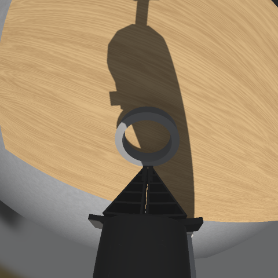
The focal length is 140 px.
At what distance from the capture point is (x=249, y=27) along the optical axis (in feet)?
0.379

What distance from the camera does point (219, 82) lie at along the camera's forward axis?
174 mm

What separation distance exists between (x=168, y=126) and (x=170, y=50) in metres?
0.107

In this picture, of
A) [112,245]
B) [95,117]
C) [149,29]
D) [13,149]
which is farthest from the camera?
[13,149]

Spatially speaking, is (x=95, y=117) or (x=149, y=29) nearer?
(x=149, y=29)

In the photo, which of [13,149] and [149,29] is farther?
[13,149]

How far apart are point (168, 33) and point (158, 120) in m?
0.122

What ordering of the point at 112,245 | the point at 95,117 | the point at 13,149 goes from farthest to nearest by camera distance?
the point at 13,149
the point at 95,117
the point at 112,245

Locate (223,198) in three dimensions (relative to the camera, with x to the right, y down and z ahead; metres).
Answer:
(0.233, 0.169, 0.322)

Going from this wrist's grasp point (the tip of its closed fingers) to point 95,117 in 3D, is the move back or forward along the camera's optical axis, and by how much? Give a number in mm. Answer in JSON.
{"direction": "forward", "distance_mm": 63}

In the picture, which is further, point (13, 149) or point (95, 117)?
point (13, 149)

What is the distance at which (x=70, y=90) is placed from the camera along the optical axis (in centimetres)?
20.3

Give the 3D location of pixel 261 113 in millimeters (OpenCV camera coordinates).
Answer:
(221, -47, 186)

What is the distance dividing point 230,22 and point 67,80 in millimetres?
261

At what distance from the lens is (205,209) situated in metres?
0.355

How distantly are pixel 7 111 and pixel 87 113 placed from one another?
23.7 centimetres

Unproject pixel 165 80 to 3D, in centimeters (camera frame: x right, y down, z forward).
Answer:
(3.6, -8.2, 18.4)

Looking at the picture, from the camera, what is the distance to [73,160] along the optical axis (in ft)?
0.936

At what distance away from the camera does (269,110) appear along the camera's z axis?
0.590 feet

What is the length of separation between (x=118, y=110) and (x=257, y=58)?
23.9cm

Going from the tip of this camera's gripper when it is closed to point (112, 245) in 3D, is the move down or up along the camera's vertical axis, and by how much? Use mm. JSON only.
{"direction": "down", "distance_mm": 28}

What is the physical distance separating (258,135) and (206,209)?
0.267 metres

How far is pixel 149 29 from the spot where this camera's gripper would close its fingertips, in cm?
17.9

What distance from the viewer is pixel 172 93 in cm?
19.3

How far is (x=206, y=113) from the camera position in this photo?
20.3cm

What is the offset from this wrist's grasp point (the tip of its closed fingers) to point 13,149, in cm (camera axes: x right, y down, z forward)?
(-38.2, -0.5, 13.8)

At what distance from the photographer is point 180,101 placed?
0.198 metres
